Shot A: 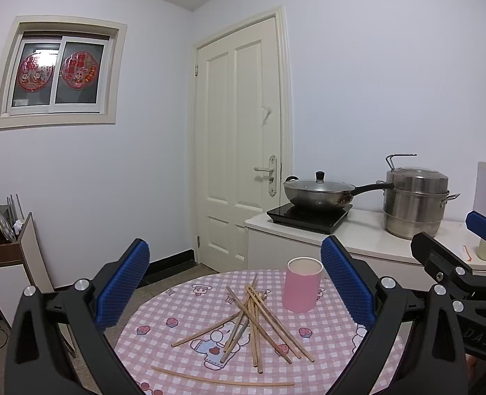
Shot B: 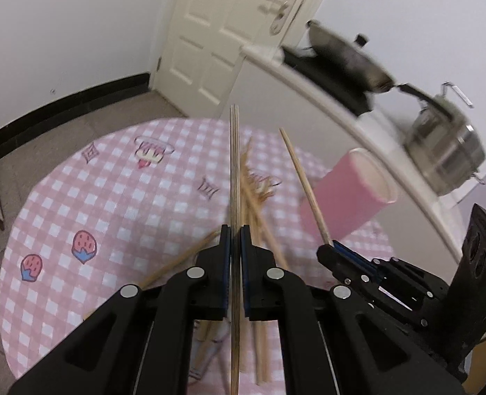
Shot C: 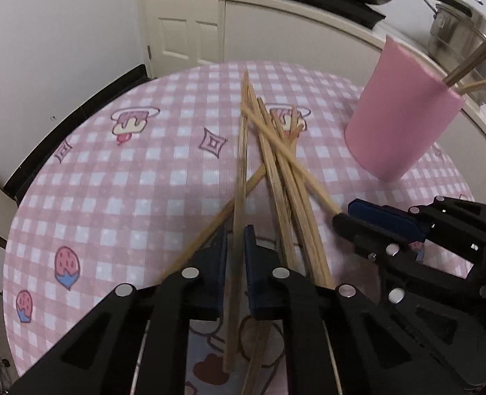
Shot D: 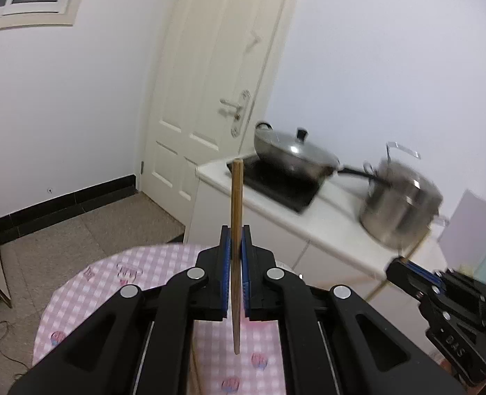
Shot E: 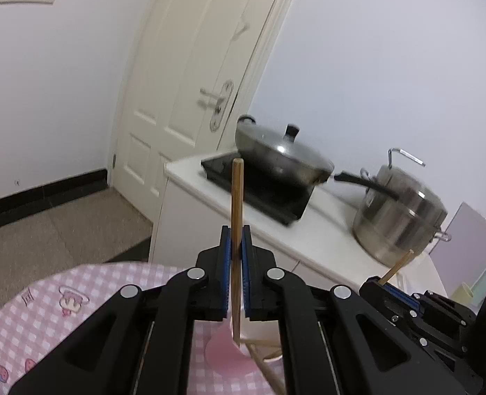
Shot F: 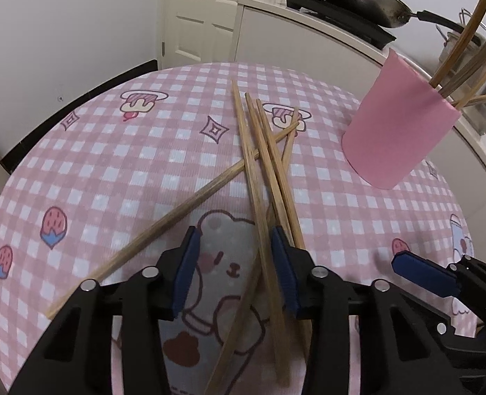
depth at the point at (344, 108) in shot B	454 millimetres
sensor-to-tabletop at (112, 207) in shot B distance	192 millimetres
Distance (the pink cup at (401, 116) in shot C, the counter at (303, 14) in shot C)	325 millimetres
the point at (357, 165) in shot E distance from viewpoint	770 millimetres
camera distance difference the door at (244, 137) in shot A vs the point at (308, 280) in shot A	1026 millimetres
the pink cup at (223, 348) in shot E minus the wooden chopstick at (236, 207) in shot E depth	94 millimetres
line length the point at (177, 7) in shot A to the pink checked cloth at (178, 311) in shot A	2382 millimetres
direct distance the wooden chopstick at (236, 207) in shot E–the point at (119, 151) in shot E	1597 millimetres
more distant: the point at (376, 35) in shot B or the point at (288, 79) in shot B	the point at (376, 35) in shot B
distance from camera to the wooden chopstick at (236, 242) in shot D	110 millimetres
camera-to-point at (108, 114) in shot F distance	169 millimetres
